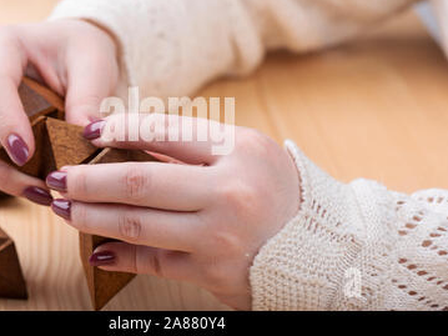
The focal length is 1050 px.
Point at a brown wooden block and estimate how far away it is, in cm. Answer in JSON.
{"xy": [91, 241], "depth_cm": 60.6}
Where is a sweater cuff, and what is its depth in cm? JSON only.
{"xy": [310, 246], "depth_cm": 60.6}
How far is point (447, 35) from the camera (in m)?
0.86
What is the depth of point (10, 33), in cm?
69.1
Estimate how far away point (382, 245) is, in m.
0.62
